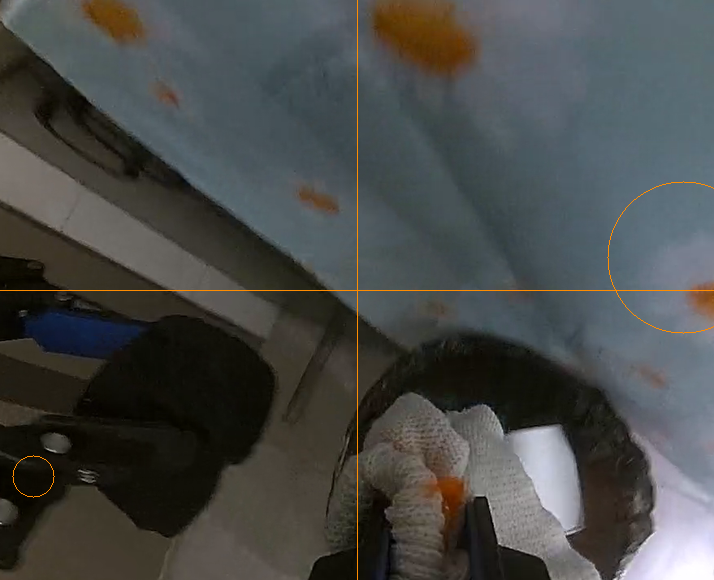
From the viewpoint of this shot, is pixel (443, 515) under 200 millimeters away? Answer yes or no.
Yes
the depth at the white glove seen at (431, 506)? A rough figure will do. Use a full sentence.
From the viewpoint of this photo, the white glove seen at (431, 506) is 100 millimeters away.
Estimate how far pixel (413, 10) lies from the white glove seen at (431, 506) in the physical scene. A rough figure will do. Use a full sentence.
A string stretched from the white glove seen at (431, 506) to pixel (413, 10) would measure 99 millimeters.
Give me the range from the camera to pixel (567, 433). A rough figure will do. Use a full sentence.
Pixel (567, 433) is at a depth of 360 millimeters.
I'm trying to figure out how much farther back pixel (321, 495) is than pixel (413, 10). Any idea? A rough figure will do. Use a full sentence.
Along the optical axis, pixel (321, 495) is offset behind pixel (413, 10) by 846 millimeters.
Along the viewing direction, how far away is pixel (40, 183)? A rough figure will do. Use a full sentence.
The camera's distance to pixel (40, 183) comes out to 607 millimeters.
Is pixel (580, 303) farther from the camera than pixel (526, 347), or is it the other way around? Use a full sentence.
Of pixel (580, 303) and pixel (526, 347), the one farther from the camera is pixel (526, 347).
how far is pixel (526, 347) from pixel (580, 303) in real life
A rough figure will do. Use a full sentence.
The actual distance between pixel (580, 303) and pixel (526, 347) is close to 176 millimeters.
